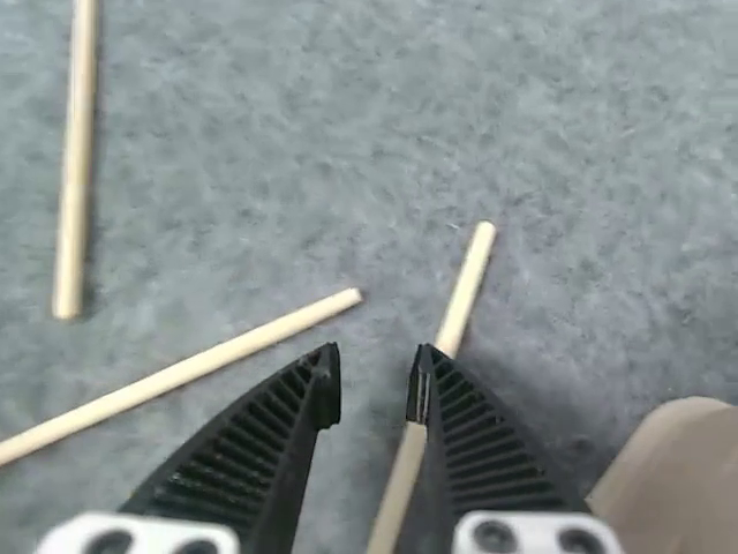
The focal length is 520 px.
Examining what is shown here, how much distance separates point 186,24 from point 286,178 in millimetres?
76

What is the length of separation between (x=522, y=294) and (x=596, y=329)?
22mm

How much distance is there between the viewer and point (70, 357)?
150mm

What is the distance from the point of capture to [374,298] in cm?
15.3

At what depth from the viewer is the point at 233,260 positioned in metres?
0.158

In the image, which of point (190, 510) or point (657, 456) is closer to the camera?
point (190, 510)

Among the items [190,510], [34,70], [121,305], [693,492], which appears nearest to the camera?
[190,510]

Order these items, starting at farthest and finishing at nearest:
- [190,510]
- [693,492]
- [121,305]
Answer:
1. [121,305]
2. [693,492]
3. [190,510]

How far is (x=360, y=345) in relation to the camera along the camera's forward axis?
148mm

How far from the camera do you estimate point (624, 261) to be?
0.507 feet

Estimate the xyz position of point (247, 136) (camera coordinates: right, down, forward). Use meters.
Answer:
(-0.044, -0.047, 0.173)

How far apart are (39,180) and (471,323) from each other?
146 mm

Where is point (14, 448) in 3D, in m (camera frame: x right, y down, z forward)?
(-0.099, 0.046, 0.140)

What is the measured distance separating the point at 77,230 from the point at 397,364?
0.348ft

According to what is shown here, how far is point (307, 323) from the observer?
0.489 feet

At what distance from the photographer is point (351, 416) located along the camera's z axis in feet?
0.466

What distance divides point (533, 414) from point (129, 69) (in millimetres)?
175

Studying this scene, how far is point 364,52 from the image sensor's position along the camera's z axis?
0.599ft

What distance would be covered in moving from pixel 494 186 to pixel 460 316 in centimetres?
4.5

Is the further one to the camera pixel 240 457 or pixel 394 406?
pixel 394 406

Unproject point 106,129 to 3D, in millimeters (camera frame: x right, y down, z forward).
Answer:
(-92, -50, 176)

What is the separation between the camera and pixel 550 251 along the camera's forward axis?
0.156 meters
